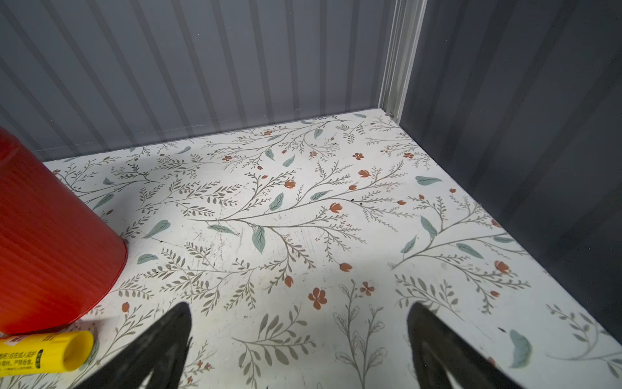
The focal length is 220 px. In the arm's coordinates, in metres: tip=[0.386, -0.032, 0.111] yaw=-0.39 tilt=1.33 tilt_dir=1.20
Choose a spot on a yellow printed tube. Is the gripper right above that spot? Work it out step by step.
Yellow printed tube: at (42, 353)
Going straight down, the gripper lands at: (306, 374)
Error right in the image ≈ -0.194 m
Error up in the image ≈ 0.010 m
Image right, in the arm's axes = (cos(yaw), sin(yaw)) = (cos(-0.39), sin(-0.39)) = (0.925, -0.380)
Image up, in the arm's axes = (-sin(yaw), cos(yaw)) = (0.380, 0.925)
Move = error right × image right + error up × image up = -0.194 × (0.925, -0.380) + 0.010 × (0.380, 0.925) = (-0.176, 0.083) m
New position = tip + move = (0.386, -0.032) + (-0.176, 0.083) = (0.210, 0.051) m
Length of the move = √((-0.176)² + 0.083²) = 0.195 m
Lined up (within 0.02 m)? 0.195 ≥ 0.02, so no
